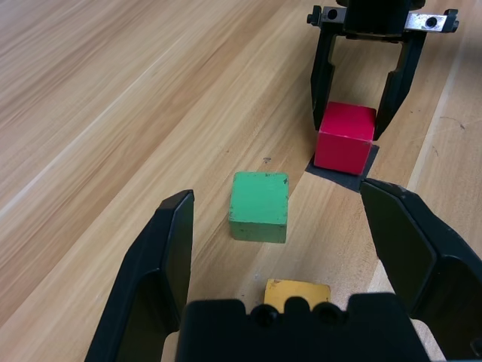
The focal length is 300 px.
### To keep the green block at (258, 210) from colliding with the red block at (347, 130), which sideways direction in the image should it not be moved, left or right?
(A) right
(B) left
A

### Which horizontal direction in the image must a gripper holding the red block at (347, 130) go to deliver it to the green block at (258, 210), left or right?
(A) right
(B) left
B

